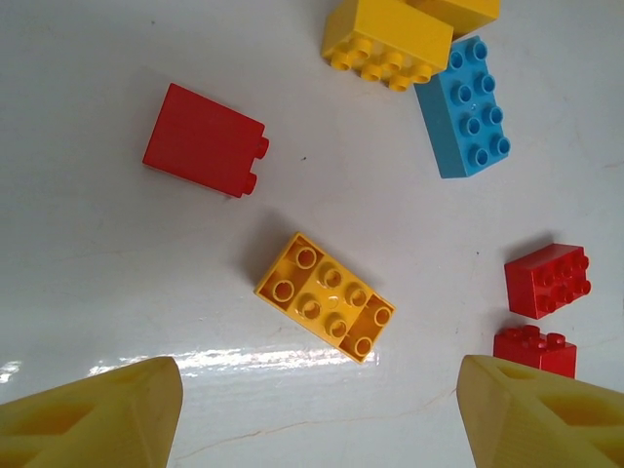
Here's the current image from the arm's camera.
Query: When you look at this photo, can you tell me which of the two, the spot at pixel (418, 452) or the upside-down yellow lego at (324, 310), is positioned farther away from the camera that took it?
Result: The spot at pixel (418, 452)
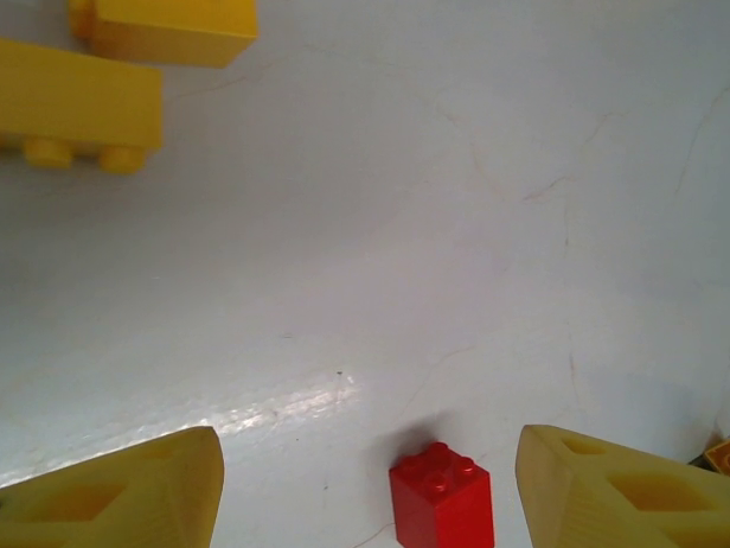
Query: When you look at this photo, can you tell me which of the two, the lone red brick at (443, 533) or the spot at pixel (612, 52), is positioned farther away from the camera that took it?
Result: The spot at pixel (612, 52)
